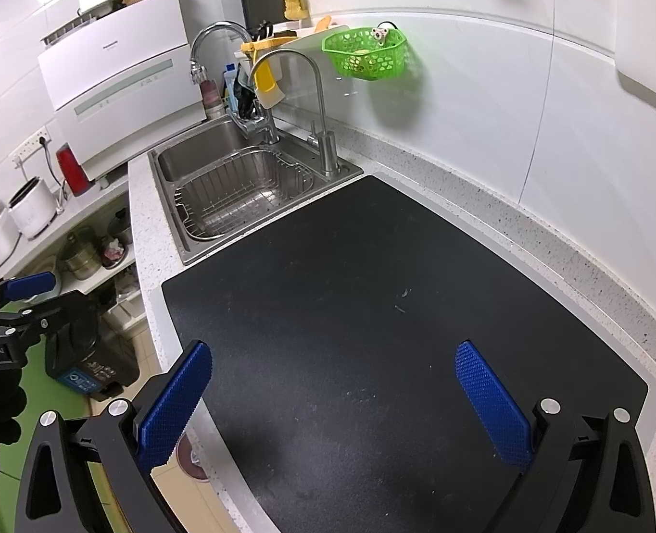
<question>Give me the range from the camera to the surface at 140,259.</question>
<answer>0.499 meters</answer>
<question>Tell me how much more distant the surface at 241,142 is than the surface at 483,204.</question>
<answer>0.605 meters</answer>
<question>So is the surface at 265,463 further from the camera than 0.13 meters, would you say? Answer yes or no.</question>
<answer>Yes</answer>
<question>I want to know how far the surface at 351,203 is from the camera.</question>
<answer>0.525 meters</answer>
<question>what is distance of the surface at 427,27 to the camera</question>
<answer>0.328 meters</answer>
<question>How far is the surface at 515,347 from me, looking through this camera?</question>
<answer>0.304 meters</answer>
